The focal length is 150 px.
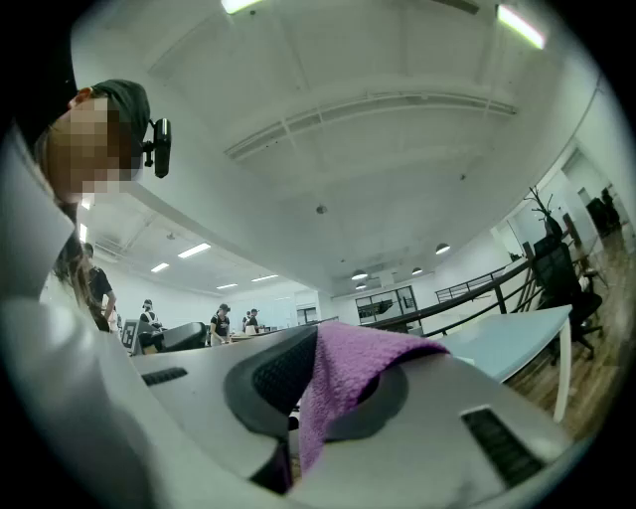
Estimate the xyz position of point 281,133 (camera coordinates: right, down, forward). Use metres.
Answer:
(-0.510, -1.641, 1.771)

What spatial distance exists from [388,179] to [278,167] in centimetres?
230.4

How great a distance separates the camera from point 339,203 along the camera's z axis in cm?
346.1

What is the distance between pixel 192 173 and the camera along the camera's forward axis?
1.296 meters

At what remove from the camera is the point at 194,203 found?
4.346ft

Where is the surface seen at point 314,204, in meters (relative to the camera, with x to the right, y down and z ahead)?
(-0.079, -1.065, 3.401)

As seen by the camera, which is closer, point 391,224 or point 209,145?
point 209,145

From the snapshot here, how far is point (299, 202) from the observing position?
128.77 inches

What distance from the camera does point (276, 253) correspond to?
286.2 cm

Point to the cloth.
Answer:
(342, 383)

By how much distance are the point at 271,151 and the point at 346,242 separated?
3489 millimetres

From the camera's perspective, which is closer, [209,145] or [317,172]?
[209,145]

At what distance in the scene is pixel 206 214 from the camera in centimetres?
148.0

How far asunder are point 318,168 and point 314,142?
0.528 meters

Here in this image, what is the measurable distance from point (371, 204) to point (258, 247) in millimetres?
2835

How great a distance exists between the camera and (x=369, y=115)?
1780 millimetres

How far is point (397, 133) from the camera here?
2048 mm

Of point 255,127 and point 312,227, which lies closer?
point 255,127
